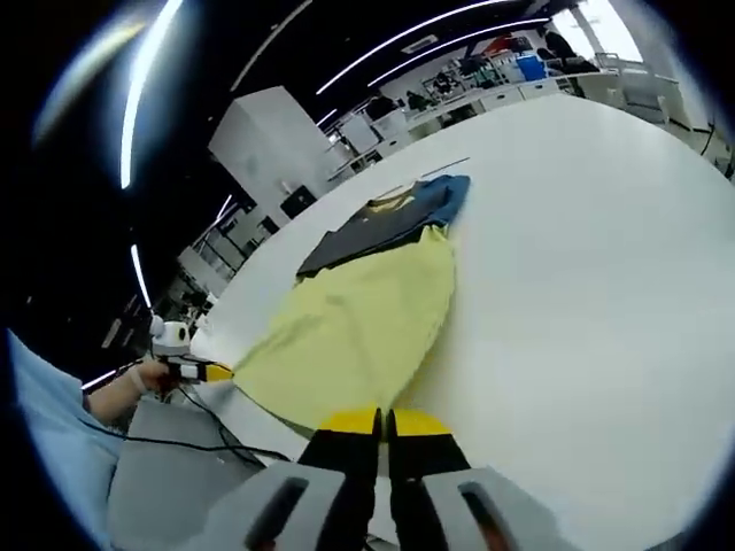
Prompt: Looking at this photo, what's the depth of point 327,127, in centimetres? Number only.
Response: 474.5

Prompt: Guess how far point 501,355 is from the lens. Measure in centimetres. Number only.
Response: 13.6

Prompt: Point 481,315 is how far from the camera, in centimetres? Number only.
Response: 16.6

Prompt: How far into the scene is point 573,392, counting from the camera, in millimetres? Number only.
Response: 91

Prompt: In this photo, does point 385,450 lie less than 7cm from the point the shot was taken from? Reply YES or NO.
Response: NO

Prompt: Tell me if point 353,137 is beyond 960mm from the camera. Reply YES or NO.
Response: YES

